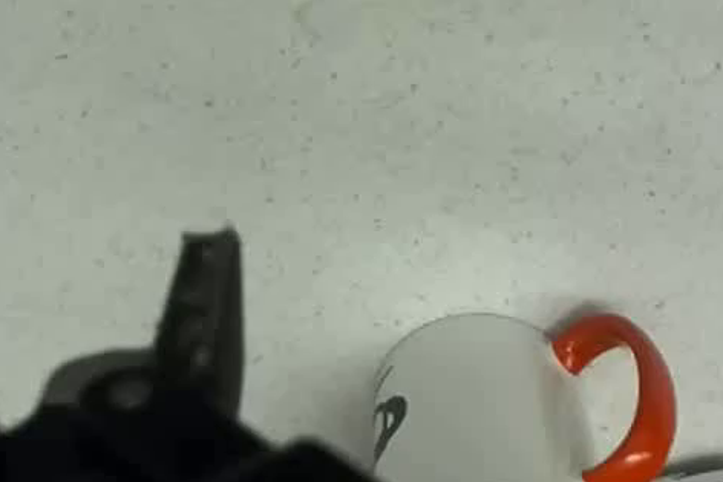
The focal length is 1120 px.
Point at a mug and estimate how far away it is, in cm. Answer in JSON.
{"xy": [486, 459], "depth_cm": 35.8}
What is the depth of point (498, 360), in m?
0.406
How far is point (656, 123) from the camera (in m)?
0.396
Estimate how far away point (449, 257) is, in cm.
42.5
